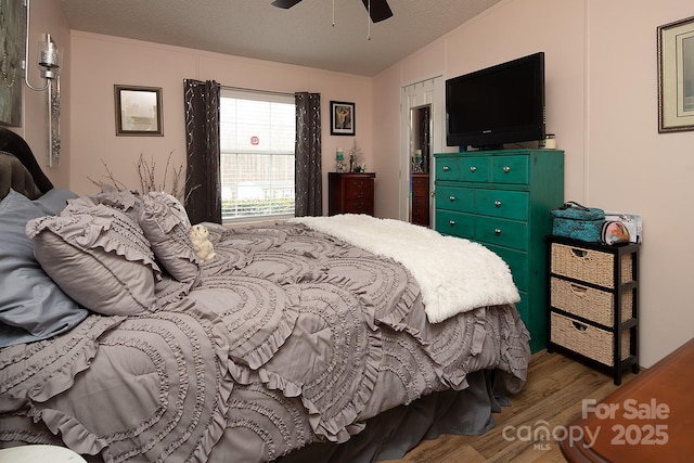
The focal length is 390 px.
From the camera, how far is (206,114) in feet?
13.9

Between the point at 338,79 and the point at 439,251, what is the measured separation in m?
3.90

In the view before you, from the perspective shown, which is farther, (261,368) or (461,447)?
(461,447)

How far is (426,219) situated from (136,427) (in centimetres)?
369

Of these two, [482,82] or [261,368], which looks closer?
[261,368]

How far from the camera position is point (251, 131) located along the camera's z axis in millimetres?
4617

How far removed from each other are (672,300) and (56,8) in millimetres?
4781

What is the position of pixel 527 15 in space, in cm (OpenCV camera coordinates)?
(140, -167, 301)

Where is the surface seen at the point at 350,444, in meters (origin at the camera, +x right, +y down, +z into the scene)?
(0.02, 0.86, 1.57)

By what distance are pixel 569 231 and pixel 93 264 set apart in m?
2.57

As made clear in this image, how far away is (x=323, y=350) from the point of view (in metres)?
1.34

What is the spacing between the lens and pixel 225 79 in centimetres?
439

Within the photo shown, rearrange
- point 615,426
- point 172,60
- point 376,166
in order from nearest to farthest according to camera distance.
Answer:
point 615,426 < point 172,60 < point 376,166

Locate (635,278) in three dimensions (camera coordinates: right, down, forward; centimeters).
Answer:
(176, 28, 237)

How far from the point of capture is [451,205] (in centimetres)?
325

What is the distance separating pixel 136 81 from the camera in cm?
398

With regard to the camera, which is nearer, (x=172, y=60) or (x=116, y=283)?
(x=116, y=283)

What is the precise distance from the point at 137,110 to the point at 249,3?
171cm

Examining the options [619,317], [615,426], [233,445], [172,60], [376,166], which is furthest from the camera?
[376,166]

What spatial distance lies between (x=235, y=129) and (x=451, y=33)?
2.54 m

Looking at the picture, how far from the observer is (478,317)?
174cm

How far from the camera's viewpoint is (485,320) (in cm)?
177

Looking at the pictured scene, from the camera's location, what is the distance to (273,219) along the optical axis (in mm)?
4863
